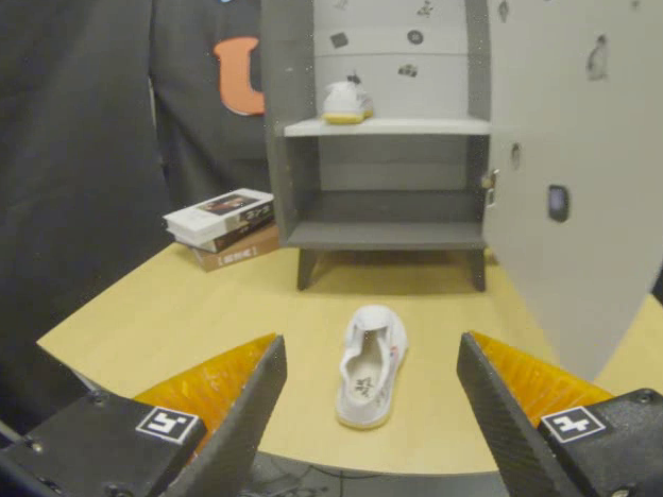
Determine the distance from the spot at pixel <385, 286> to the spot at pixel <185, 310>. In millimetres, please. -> about 185mm
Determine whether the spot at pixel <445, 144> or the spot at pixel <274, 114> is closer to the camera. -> the spot at pixel <274, 114>
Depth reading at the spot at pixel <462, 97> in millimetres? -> about 284mm
